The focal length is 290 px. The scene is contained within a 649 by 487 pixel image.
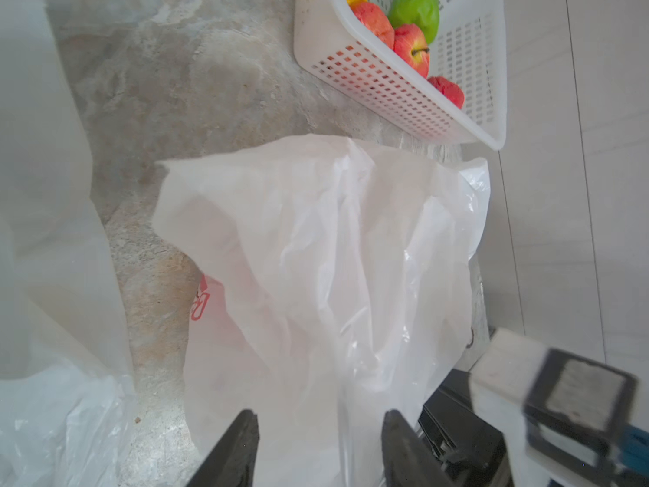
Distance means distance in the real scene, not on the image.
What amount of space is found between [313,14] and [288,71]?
0.062 m

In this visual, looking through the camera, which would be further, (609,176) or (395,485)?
(609,176)

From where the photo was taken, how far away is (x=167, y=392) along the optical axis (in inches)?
8.83

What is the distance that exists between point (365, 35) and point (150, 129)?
0.185 meters

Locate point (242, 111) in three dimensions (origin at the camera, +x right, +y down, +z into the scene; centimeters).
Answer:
(-7.8, -11.7, 28.0)

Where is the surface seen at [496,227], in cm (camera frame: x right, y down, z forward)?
(36.7, -3.2, 62.0)

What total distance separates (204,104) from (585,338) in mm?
734

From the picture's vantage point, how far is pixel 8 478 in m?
0.168

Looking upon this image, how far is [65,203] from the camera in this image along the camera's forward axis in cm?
19.5

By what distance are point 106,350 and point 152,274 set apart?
5.5cm

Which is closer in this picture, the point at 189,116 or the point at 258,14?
the point at 189,116

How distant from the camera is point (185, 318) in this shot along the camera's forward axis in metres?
0.236

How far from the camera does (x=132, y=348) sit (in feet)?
0.697

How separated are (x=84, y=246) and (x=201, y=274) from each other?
79mm

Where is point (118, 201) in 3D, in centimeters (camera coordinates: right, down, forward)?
(-15.0, -2.8, 21.3)

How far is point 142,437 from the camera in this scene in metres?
0.212

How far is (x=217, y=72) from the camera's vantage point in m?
0.266

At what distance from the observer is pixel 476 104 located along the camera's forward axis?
45.7 centimetres

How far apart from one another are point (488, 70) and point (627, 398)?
488 millimetres

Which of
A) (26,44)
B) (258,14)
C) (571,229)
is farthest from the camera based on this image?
(571,229)

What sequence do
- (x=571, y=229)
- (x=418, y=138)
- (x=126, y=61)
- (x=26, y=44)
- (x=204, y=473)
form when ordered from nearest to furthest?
(x=204, y=473) → (x=26, y=44) → (x=126, y=61) → (x=418, y=138) → (x=571, y=229)

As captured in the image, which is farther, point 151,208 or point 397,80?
point 397,80

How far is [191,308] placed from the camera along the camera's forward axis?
23.9 cm
